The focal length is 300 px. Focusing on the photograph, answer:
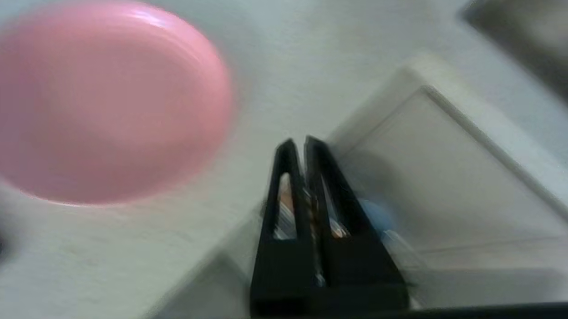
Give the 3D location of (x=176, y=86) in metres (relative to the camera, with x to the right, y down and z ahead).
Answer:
(-0.105, -0.071, 0.290)

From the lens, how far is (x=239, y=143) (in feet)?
0.930

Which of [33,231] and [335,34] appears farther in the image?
[335,34]

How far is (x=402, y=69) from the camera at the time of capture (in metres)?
0.376

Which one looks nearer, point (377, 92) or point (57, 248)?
point (57, 248)

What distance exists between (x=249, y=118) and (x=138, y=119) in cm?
10.2

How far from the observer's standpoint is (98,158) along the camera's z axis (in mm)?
251

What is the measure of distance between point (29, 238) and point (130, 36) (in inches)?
7.94

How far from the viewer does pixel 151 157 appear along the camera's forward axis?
26.1 cm

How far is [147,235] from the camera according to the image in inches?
9.31

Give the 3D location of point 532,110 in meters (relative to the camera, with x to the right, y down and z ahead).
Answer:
(0.343, -0.068, 0.410)

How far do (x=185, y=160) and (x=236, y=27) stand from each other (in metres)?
0.168

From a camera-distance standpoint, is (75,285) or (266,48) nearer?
(75,285)

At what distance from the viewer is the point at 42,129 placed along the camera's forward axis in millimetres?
247

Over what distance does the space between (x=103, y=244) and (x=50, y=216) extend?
0.045 meters

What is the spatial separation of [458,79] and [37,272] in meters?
0.489

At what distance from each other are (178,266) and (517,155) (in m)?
0.436

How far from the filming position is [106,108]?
0.268 meters

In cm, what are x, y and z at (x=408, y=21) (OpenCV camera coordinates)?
(17.3, -19.2, 41.5)

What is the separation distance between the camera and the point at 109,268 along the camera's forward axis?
223 millimetres

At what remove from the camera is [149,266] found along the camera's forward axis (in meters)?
0.229
